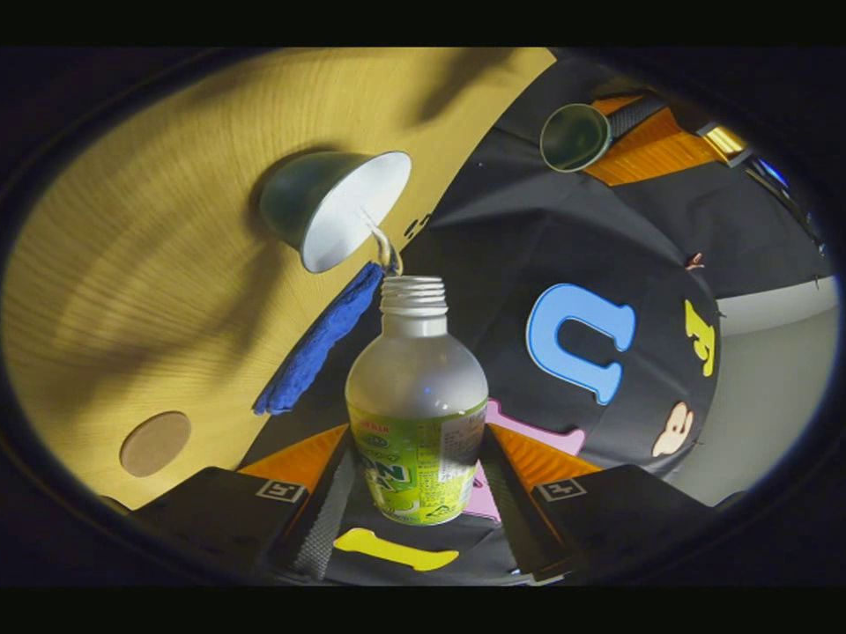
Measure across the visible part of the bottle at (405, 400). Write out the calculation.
Actual size ~ 6.1 cm
Opposite edges: (346, 400), (486, 400)
Apparent size = 486 - 346 = 140 px
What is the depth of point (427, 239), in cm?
63.7
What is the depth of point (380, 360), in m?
0.11
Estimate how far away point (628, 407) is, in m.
0.53
